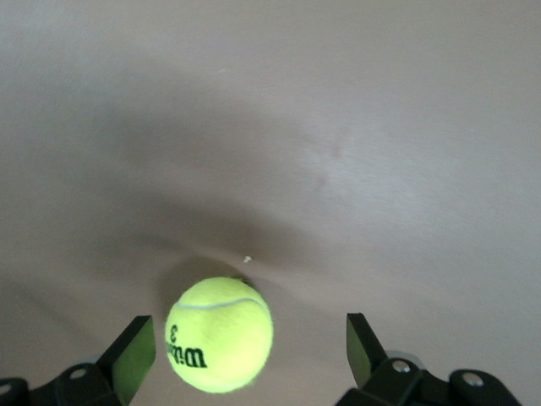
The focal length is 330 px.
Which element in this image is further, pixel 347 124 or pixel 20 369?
pixel 20 369

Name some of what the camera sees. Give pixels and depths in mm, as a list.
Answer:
- ball [221,334]: 180 mm

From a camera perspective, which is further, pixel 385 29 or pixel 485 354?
pixel 485 354

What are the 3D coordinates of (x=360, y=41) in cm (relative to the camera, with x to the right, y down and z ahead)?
(5.8, -10.8, 21.5)

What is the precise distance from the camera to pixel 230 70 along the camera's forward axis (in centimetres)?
21.6

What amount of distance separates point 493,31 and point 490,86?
0.035 m

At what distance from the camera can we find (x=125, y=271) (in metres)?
0.234

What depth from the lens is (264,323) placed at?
197mm

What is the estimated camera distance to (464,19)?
0.702 ft

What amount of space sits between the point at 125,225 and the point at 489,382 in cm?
21.7

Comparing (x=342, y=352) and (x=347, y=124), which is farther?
(x=342, y=352)

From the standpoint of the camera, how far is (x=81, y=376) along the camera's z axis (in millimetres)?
103

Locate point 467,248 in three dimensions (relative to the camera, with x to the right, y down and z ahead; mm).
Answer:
(143, 32, 238)

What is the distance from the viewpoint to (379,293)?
241mm

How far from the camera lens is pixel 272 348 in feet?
0.807

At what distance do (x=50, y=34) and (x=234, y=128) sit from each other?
0.434ft

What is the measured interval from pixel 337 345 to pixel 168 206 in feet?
0.532

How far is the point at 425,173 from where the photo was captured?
9.02 inches
